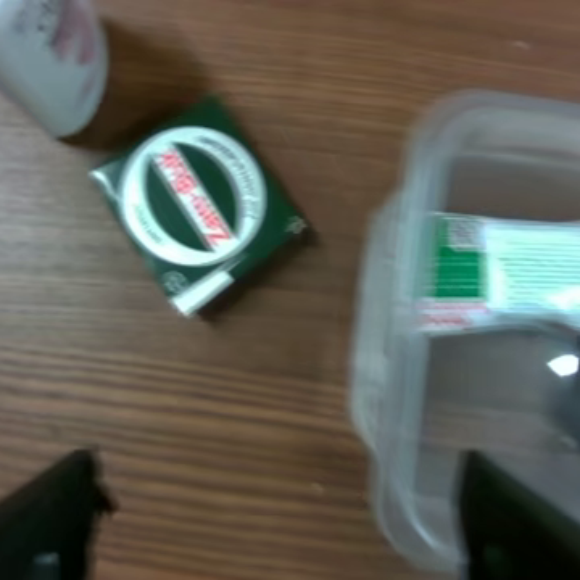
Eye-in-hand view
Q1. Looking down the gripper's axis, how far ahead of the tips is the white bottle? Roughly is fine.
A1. About 116 mm along the axis.

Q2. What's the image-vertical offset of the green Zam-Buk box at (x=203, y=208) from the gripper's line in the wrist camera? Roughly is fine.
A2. 7 mm up relative to the gripper axis.

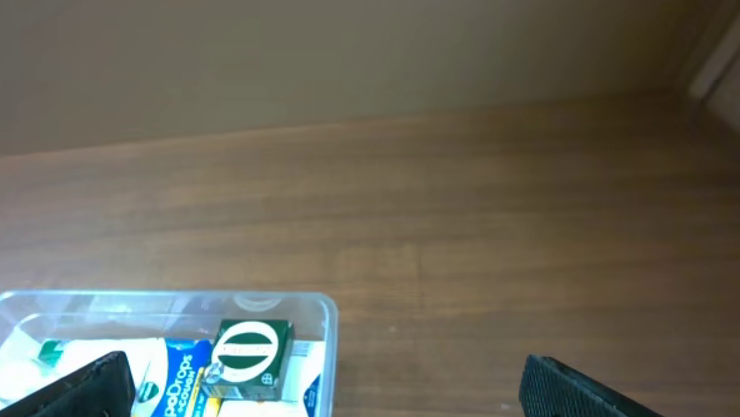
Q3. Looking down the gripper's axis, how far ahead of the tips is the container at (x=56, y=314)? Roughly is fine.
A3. About 233 mm along the axis.

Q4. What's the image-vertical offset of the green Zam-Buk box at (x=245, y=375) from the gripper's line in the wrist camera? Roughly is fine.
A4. 168 mm down relative to the gripper axis.

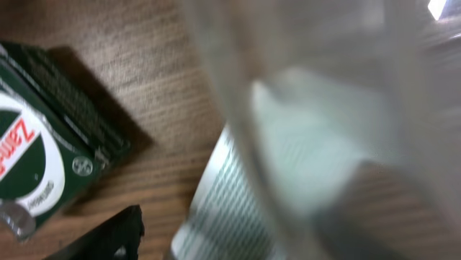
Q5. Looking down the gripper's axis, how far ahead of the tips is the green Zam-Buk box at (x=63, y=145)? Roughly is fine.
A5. About 7 mm along the axis.

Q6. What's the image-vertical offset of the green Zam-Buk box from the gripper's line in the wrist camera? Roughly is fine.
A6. 27 mm up relative to the gripper axis.

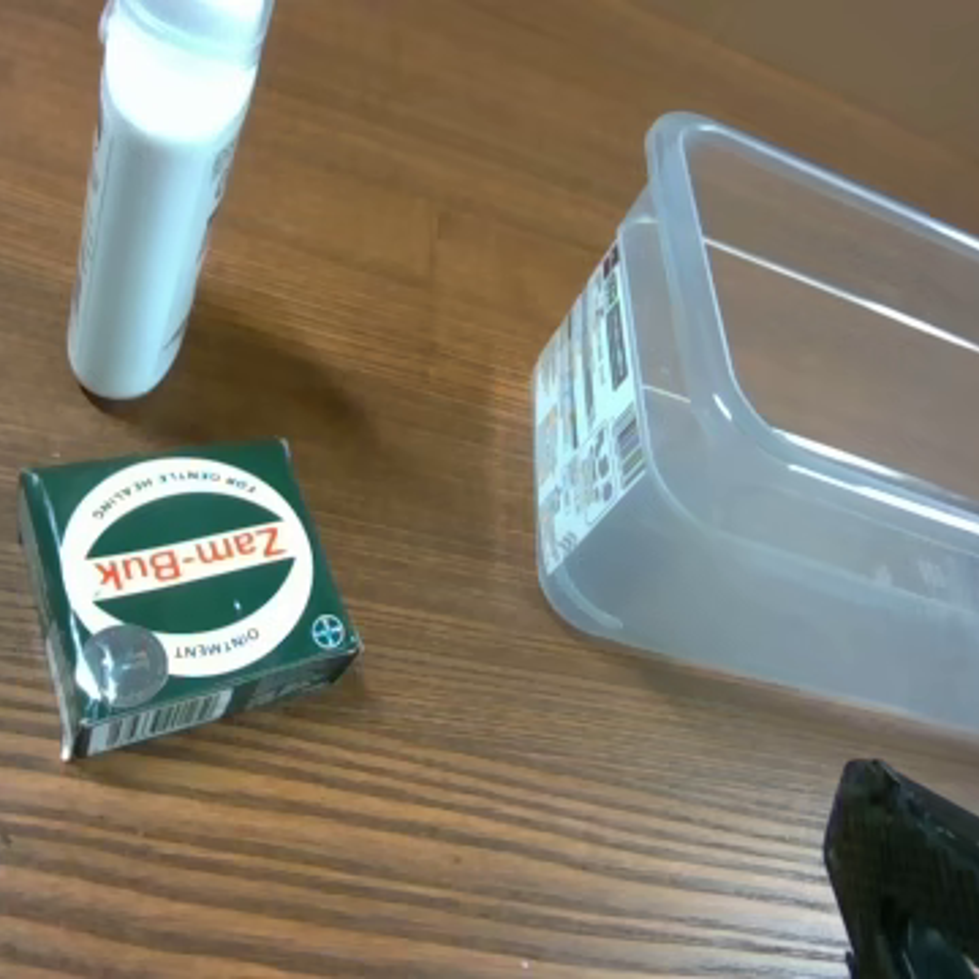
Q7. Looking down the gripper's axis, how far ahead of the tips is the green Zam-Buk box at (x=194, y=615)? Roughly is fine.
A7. About 86 mm along the axis.

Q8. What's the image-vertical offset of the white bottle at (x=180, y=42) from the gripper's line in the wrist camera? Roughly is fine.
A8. 76 mm up relative to the gripper axis.

